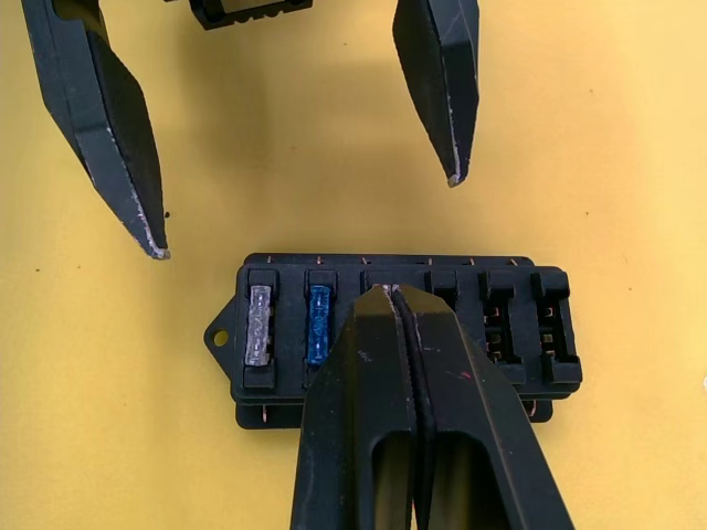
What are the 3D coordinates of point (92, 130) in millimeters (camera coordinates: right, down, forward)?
(-57, -30, 94)

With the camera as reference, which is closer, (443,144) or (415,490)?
(415,490)

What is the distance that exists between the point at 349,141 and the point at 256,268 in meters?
0.061

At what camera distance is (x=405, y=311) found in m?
0.086

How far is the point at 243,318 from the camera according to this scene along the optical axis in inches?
4.39

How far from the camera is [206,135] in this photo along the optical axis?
14.6 centimetres

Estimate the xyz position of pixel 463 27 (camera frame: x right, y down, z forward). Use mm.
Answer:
(25, -55, 99)

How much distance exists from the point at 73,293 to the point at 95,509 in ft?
0.198

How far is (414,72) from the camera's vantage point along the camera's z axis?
116 mm

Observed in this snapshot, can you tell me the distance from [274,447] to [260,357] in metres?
0.036

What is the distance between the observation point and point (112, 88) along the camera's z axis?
3.93 inches

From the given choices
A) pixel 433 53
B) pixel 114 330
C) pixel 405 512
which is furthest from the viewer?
pixel 114 330

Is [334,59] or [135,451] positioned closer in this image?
[135,451]

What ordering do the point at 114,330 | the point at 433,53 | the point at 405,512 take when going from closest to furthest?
the point at 405,512
the point at 433,53
the point at 114,330

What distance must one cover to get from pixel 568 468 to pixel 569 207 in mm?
86

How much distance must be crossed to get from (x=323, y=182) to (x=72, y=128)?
7.3 centimetres

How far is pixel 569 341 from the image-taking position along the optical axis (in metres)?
0.119

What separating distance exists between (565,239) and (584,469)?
7.4 centimetres

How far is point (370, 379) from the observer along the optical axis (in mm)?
64

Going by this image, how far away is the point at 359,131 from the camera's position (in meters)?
0.152

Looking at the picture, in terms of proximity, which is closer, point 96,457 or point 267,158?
point 96,457

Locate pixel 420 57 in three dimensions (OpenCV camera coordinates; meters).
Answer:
(0.017, -0.053, 0.111)

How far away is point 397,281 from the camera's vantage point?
12.2 centimetres
